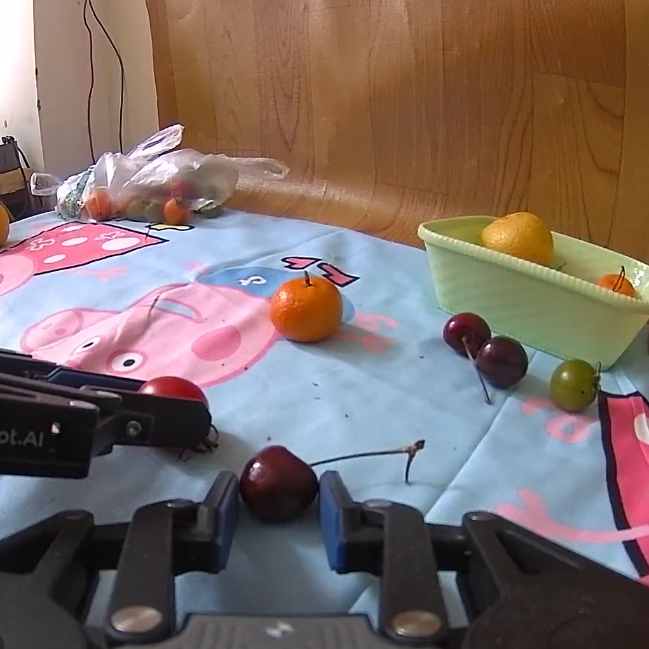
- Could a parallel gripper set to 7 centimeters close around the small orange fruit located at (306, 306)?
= yes
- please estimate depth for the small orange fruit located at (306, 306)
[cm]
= 25.6
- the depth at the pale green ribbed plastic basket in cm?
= 24.0
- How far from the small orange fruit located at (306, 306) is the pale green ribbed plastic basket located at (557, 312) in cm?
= 14.8
